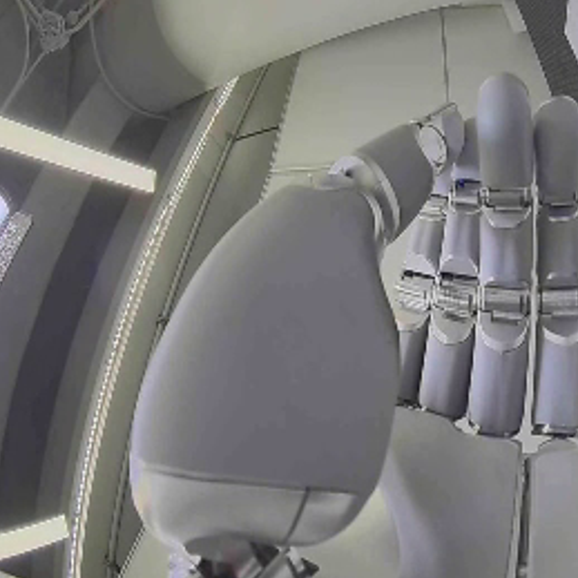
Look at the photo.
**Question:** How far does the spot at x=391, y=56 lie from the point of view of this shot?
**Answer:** 1.2 metres

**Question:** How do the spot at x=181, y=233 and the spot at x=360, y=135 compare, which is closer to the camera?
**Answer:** the spot at x=360, y=135

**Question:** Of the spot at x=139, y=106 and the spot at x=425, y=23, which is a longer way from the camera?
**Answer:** the spot at x=139, y=106

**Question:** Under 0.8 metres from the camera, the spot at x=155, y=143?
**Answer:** no

